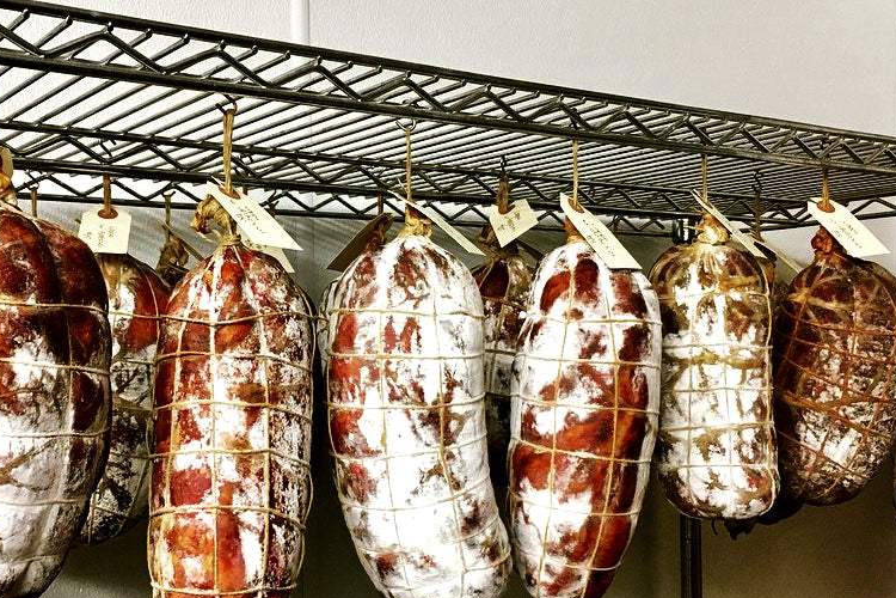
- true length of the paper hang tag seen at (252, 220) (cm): 7.8
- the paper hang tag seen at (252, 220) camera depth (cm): 96.4
